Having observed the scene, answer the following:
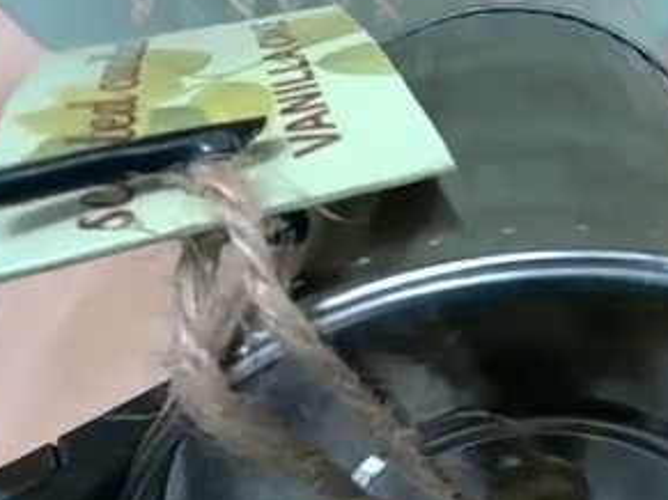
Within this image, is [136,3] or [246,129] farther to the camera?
[136,3]

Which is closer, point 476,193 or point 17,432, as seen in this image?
point 476,193

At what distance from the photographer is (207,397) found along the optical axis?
67mm

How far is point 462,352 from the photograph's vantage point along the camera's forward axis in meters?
0.069

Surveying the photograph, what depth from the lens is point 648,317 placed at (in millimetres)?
64

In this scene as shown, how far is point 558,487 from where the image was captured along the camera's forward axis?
75 mm

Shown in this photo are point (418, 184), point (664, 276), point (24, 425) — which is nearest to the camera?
point (664, 276)

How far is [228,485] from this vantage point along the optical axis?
3.14 inches

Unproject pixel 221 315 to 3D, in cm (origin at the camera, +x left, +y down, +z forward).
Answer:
(1.0, 0.6, 6.7)

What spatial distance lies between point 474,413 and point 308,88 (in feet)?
0.156

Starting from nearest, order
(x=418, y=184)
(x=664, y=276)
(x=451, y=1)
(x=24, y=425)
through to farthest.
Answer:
(x=664, y=276)
(x=418, y=184)
(x=451, y=1)
(x=24, y=425)

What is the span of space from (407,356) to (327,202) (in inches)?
0.65

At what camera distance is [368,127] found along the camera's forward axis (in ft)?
0.274

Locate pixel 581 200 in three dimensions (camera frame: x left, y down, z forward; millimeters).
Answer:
(-23, -5, 67)

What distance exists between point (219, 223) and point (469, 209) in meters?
0.023

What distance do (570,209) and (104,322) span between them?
1.023 ft

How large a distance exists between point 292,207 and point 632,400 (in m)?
0.039

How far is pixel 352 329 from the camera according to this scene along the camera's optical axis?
6.3 cm

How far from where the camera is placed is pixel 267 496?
0.080 m

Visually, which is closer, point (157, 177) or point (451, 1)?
point (157, 177)

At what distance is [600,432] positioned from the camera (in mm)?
73

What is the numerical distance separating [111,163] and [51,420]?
0.314m

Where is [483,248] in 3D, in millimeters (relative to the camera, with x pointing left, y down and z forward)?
(-13, 0, 61)
